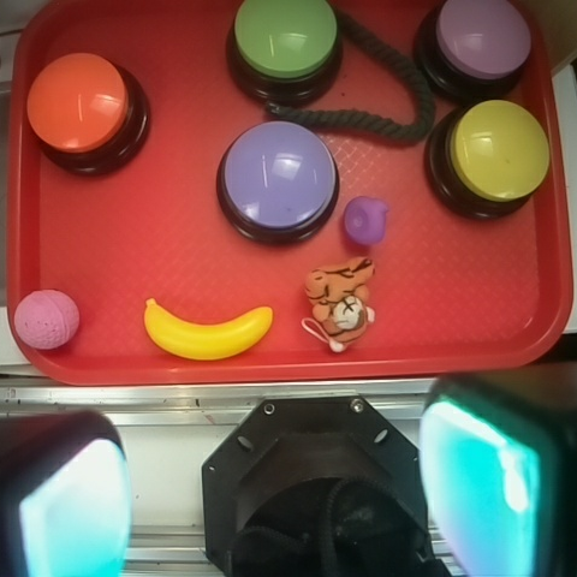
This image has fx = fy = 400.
1. Estimate the distance between the camera and the pink ball at <45, 317>. (in inches)
10.5 inches
2. How far does the camera sit from the red tray at <156, 257>? (in inches)
11.8 inches
3. is the pink ball at <45, 317> thinner than 0.8 inches across
Return a boolean.
False
4. I want to know how far the yellow button at <500, 149> is from the camera. (in inches)
10.8 inches
